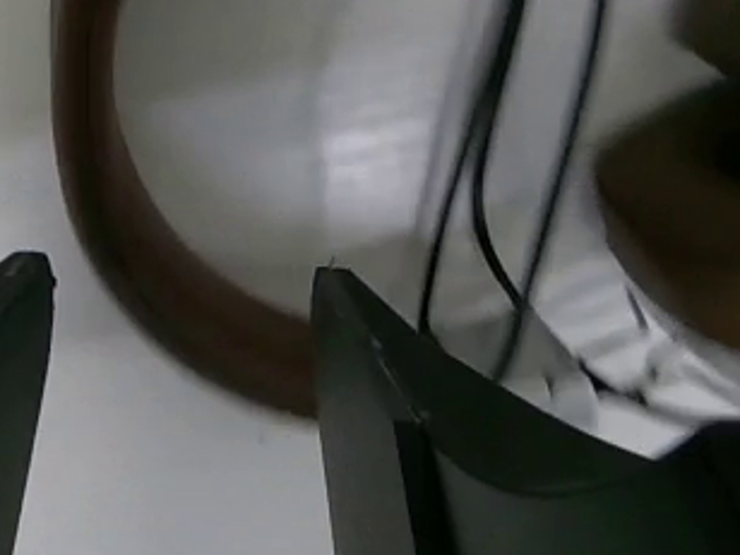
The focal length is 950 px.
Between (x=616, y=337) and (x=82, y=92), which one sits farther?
(x=616, y=337)

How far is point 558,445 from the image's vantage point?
0.268 ft

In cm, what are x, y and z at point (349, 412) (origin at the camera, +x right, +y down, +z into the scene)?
(-0.3, 1.5, 10.9)

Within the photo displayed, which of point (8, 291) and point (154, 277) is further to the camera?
point (154, 277)

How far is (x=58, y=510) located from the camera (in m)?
0.216

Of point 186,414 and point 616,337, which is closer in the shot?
point 186,414

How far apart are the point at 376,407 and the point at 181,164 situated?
0.362ft

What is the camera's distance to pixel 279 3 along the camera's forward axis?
184 mm

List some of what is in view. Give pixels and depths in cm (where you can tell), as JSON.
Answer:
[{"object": "brown headband", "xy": [106, 70], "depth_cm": 15.4}, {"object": "thin black cable", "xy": [500, 70]}]

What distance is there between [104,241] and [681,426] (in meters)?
0.183

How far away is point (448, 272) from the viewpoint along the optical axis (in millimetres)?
230

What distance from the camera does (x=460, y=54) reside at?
20.5 cm

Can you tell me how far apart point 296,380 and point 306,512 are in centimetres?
6.9

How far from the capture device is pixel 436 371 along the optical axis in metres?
0.102

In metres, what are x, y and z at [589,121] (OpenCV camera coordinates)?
(0.050, -0.037, 0.227)

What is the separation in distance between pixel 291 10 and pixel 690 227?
87mm

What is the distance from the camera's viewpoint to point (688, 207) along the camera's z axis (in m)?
0.195

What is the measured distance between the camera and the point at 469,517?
0.205ft
